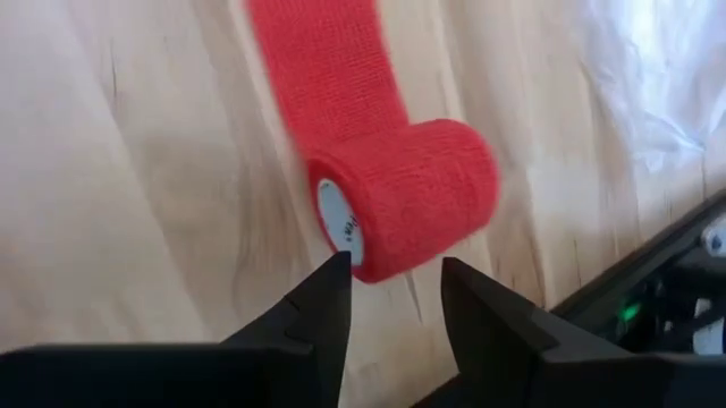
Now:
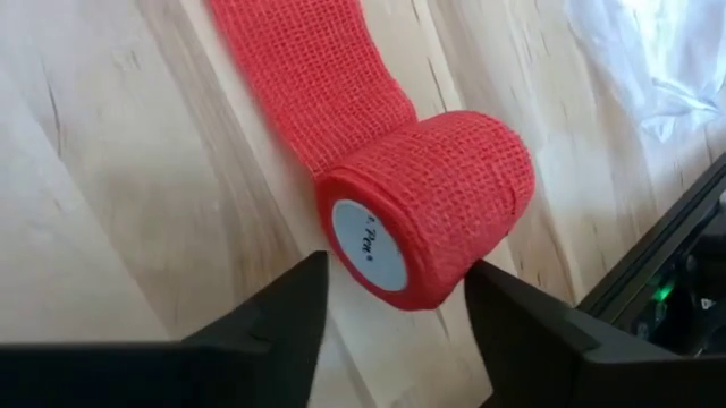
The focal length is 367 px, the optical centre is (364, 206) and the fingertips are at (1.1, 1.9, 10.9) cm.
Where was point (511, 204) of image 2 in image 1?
[472, 207]
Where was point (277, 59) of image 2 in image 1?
[296, 59]
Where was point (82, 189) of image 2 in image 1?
[128, 148]
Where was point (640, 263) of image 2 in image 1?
[613, 283]
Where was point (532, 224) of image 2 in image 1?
[514, 231]
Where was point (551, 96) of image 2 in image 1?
[550, 118]
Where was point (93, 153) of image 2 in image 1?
[140, 119]
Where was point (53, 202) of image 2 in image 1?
[105, 155]
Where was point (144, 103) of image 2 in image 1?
[184, 84]
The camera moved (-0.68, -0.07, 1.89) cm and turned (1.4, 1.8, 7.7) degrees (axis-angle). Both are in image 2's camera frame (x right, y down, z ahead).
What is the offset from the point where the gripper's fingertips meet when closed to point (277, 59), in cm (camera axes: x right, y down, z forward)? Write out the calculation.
Match in image 1: (296, 59)
Lens distortion: small
With the camera's turn undone = (296, 59) rotated by (-1.4, -1.8, -7.7) degrees = (266, 79)
Disparity in y = 79 - 59 = 20 px
Pixels from centre = 79 - 206 = -127 px
Depth = (focal length · move down - pixels from centre · move ahead) / disparity = (367 · (-0.07) - (-127) · 1.89) / 20 = (-25.69 - (-240.03)) / 20 = 214.34 / 20 = 10.7 cm
Right of the camera = (x - centre x) · depth / focal length = (277 - 364) · 10.7 / 367 = -2.5 cm
Down from the camera = (y - centre y) · depth / focal length = (59 - 206) · 10.7 / 367 = -4.3 cm
From the fingertips = (right, down, depth) - fingertips = (-2.5, -4.3, 10.7) - (1.1, 1.9, 10.9) = (-3.6, -6.2, -0.2) cm
Would the fingertips close on that exact spot? no
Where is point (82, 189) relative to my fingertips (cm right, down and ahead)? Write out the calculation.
Match in image 1: (128, 148)
Lens distortion: small
With the camera's turn undone = (128, 148) rotated by (-1.4, -1.8, -7.7) degrees = (107, 189)
Disparity in x = 107 - 82 = 25 px
Pixels from centre = 107 - 364 = -257 px
Depth = (focal length · move right - pixels from centre · move ahead) / disparity = (367 · (-0.68) - (-257) · 1.89) / 25 = (-249.56 - (-485.73)) / 25 = 236.17 / 25 = 9.4 cm
Right of the camera ≈ -7.4 cm
Down from the camera ≈ -0.4 cm
From the fingertips = (right, down, depth) - fingertips = (-7.4, -0.4, 9.4) - (1.1, 1.9, 10.9) = (-8.5, -2.3, -1.5) cm
Would the fingertips close on that exact spot? no
